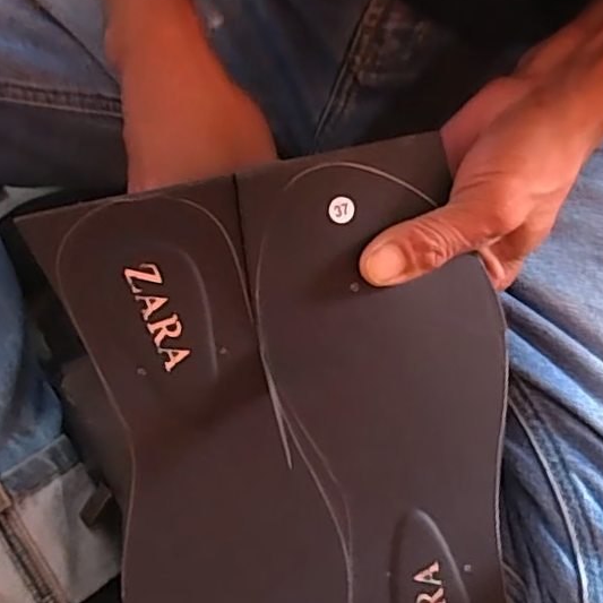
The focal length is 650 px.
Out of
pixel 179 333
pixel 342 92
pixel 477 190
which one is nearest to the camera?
pixel 477 190

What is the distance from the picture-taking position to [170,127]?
305 mm

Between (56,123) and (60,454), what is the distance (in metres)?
0.182

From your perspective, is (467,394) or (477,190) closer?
(477,190)

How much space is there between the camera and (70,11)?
1.229 ft

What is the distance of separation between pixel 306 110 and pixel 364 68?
4.2 cm

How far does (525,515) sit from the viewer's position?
29.2 cm

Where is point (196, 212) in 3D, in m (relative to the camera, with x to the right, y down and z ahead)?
(-0.041, -0.036, 0.269)

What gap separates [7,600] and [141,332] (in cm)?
16.3

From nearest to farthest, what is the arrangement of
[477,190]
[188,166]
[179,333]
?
[477,190] < [179,333] < [188,166]

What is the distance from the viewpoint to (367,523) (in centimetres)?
28.8

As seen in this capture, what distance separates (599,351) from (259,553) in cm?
18.5

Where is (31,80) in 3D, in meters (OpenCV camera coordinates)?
(-0.143, -0.119, 0.371)

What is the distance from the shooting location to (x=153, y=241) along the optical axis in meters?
0.272

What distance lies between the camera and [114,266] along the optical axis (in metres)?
0.273

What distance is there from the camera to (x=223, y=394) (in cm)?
28.2

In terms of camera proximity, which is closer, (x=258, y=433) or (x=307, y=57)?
(x=258, y=433)

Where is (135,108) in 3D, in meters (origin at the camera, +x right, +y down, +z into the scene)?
(-0.075, -0.089, 0.313)

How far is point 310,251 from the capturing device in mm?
266

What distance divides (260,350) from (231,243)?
0.046m

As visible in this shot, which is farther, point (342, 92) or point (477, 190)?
point (342, 92)

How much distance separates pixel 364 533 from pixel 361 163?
0.526 feet

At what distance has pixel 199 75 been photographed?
0.304 metres
